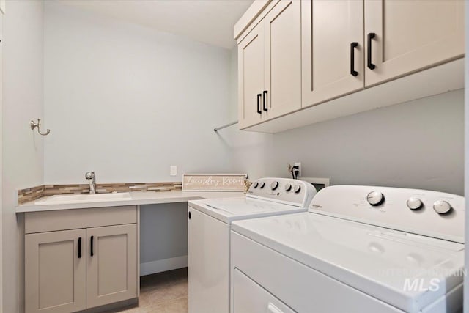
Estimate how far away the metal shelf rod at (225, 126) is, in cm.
284.2
